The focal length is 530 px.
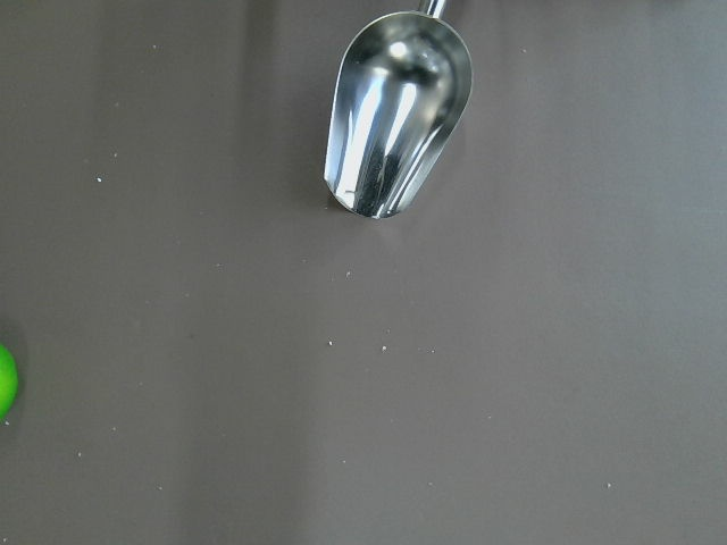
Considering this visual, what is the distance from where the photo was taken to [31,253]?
41.3 cm

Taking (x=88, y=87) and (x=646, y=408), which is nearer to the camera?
(x=646, y=408)

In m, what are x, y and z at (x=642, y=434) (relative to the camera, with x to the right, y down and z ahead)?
(0.204, 0.120, 0.386)

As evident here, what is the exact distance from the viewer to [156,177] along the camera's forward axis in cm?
41.8

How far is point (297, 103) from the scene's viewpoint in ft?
1.38

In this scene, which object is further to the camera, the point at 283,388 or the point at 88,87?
the point at 88,87

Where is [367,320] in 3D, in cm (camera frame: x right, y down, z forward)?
(0.2, 3.8, 40.1)

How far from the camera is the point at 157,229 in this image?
413mm

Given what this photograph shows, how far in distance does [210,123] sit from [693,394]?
42.5 cm

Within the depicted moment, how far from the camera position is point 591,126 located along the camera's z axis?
413 millimetres

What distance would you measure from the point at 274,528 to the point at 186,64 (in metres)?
0.37

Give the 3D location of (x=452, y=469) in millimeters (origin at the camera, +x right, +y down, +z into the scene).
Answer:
(65, 146, 387)

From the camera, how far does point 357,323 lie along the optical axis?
40.1cm

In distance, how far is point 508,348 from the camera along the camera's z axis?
396 mm

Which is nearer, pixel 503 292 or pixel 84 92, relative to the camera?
pixel 503 292

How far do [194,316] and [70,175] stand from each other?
0.15 m

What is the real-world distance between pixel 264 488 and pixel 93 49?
37.8 cm

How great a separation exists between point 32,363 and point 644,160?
1.639ft

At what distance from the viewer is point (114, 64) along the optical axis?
16.92 inches

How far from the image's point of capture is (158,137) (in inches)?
16.60

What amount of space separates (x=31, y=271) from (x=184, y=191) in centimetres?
13.5
